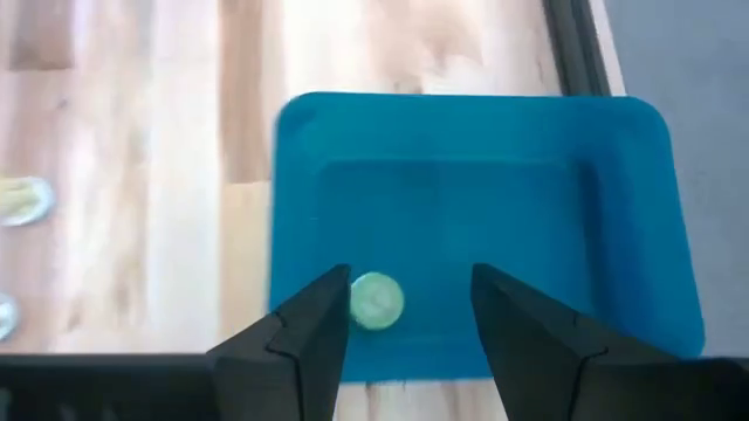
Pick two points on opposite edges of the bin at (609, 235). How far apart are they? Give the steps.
Physical size: about 18.4 cm
Opposite edges: (273, 237), (686, 237)
Size in pixels = 686 - 273 = 413 px
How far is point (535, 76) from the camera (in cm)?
25.6
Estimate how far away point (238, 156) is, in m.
0.234
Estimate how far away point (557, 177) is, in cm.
23.9
